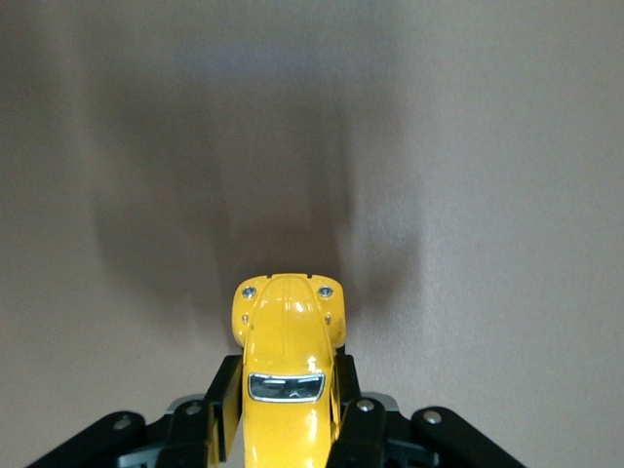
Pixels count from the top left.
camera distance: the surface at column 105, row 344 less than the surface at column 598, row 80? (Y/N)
N
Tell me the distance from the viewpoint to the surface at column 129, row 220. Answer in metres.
Around 0.16 metres
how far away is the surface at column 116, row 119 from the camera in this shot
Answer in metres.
Around 0.15 metres
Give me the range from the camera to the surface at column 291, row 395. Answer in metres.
Around 0.14 metres
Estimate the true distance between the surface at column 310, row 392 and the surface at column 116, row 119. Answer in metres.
Around 0.13 metres
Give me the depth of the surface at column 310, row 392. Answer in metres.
Around 0.14 metres
